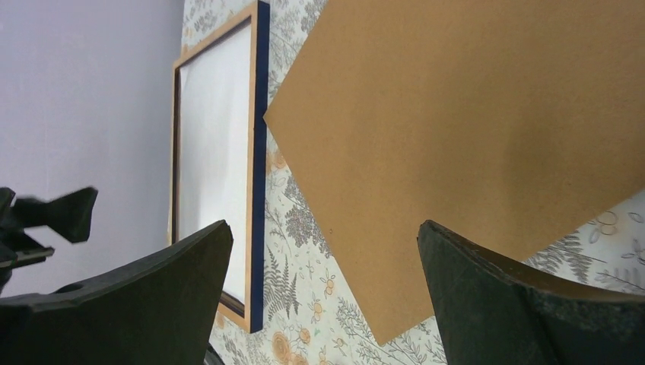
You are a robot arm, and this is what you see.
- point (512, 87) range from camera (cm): 21.5
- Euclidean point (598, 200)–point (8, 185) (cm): 83.7
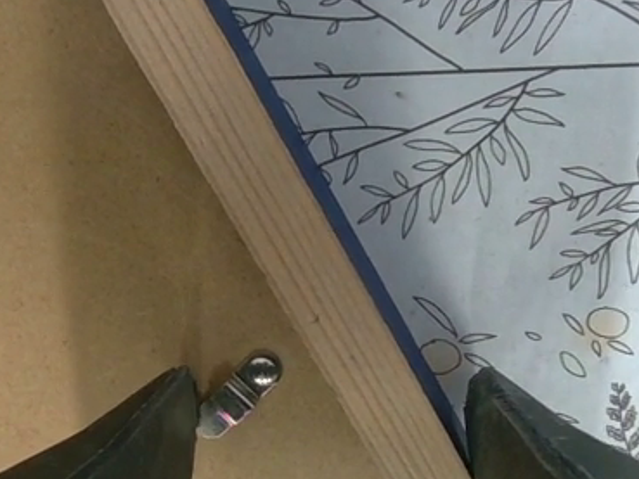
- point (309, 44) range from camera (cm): 14.1
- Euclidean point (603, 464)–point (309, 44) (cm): 9.0
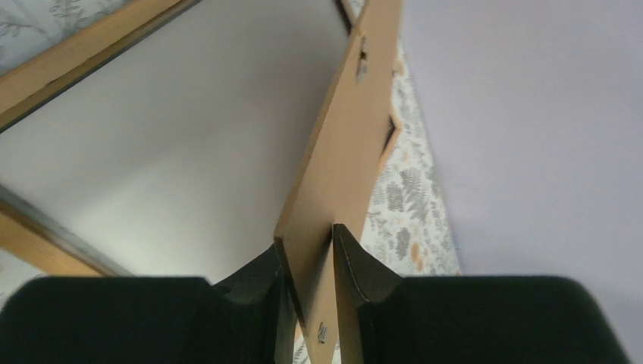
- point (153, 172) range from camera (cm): 26.3
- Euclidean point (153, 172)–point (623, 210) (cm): 73.9
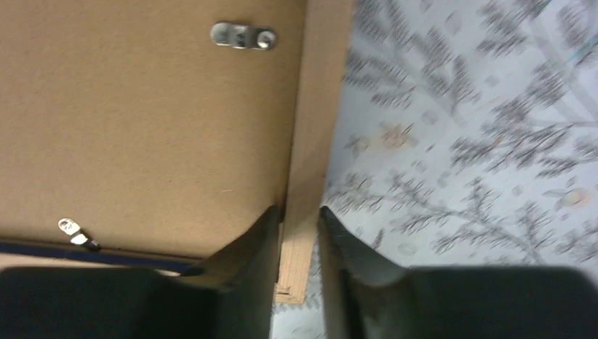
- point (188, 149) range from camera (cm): 14.3
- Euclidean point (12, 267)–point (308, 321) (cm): 19.3
